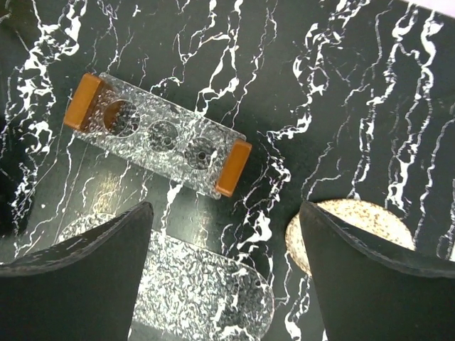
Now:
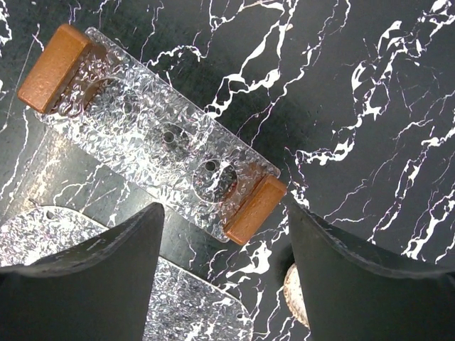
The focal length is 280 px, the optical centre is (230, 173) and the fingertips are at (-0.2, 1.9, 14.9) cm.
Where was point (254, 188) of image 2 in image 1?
[229, 152]
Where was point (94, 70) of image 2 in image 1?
[107, 98]
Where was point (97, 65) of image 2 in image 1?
[109, 94]
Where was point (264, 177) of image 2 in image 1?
[234, 142]
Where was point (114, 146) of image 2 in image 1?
[127, 144]
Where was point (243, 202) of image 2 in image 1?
[223, 164]
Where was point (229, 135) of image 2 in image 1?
[203, 119]
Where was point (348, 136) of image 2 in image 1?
[304, 111]
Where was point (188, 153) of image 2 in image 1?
[177, 137]
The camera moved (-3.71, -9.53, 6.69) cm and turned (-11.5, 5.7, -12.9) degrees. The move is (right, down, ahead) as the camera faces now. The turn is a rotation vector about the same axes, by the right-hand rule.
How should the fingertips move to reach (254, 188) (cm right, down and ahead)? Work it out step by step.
In image 1: (229, 152)
Lens distortion: small
Without the rotation = (229, 152) rotated by (11.5, -5.7, 12.9) degrees = (212, 91)
Parallax in y = 91 - 188 = -97 px
Pixels from centre = 91 - 173 = -82 px
Depth = (focal length * move down - pixels from centre * move ahead) / parallax = (280 * (-9.53) - (-82) * 6.69) / (-97) = (-2668.4 - (-548.58)) / (-97) = -2119.82 / (-97) = 21.9 cm
Right of the camera = (x - centre x) * depth / focal length = (254 - 230) * 21.9 / 280 = 1.9 cm
Down from the camera = (y - centre y) * depth / focal length = (188 - 173) * 21.9 / 280 = 1.2 cm
Offset = (right, down, depth) - fingertips = (1.9, 1.2, 21.9) - (-0.2, 1.9, 14.9) = (2.1, -0.7, 7.0) cm
Would closing now pinch that exact spot? no
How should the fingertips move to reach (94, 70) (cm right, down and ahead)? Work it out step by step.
In image 1: (107, 98)
Lens distortion: small
Without the rotation = (107, 98) rotated by (11.5, -5.7, 12.9) degrees = (89, -6)
Parallax in y = -6 - 70 = -76 px
Pixels from centre = -6 - 173 = -179 px
Depth = (focal length * move down - pixels from centre * move ahead) / parallax = (280 * (-9.53) - (-179) * 6.69) / (-76) = (-2668.4 - (-1197.51)) / (-76) = -1470.89 / (-76) = 19.4 cm
Right of the camera ~ -9.5 cm
Down from the camera ~ -7.2 cm
Offset = (right, down, depth) - fingertips = (-9.5, -7.2, 19.4) - (-0.2, 1.9, 14.9) = (-9.3, -9.1, 4.5) cm
Would closing now pinch that exact spot? no
